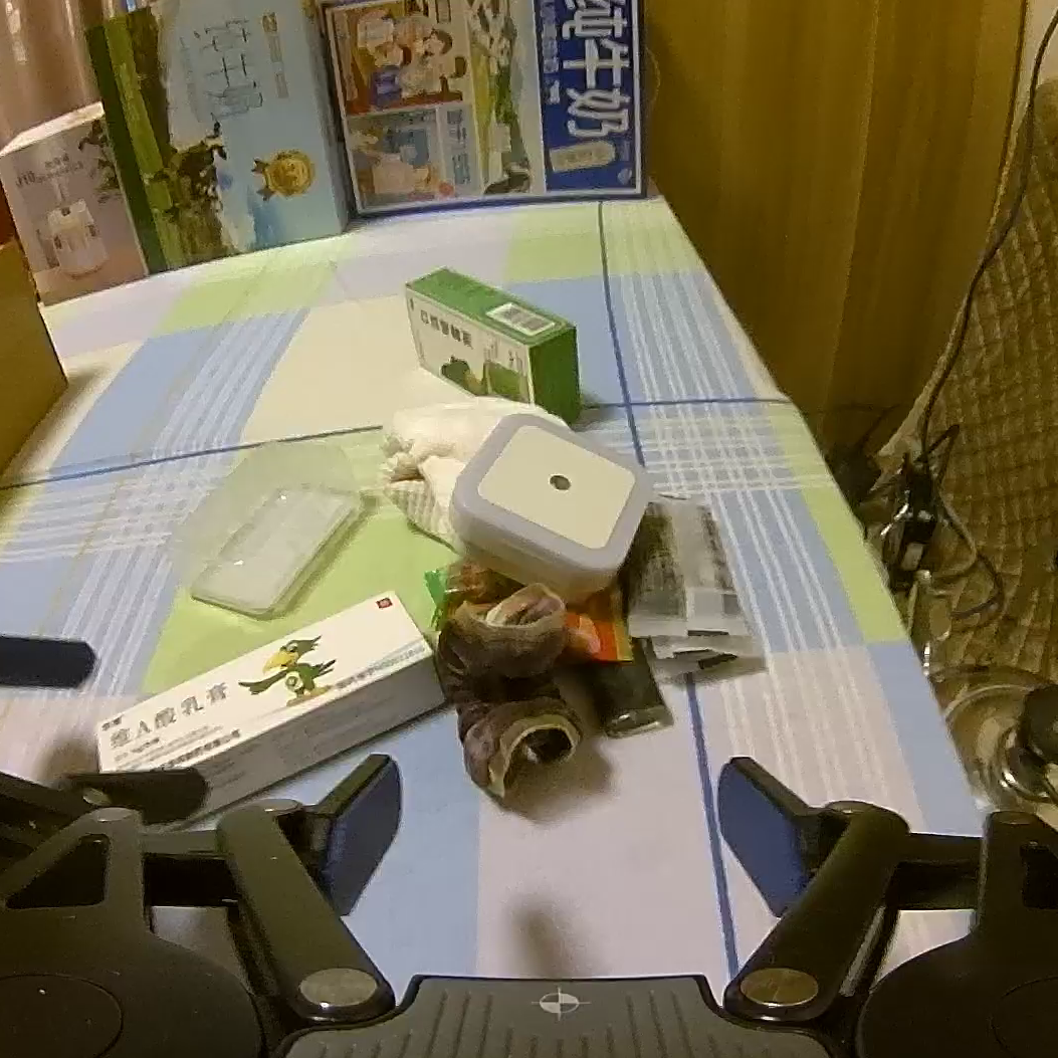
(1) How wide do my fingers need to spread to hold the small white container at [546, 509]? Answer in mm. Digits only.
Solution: 66
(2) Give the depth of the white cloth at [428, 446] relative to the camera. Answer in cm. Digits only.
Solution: 30.6
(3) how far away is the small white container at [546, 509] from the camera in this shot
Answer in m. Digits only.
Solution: 0.265
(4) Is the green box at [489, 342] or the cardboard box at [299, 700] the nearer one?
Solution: cardboard box
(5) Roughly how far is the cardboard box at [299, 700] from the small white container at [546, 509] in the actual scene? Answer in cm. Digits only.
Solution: 10.8
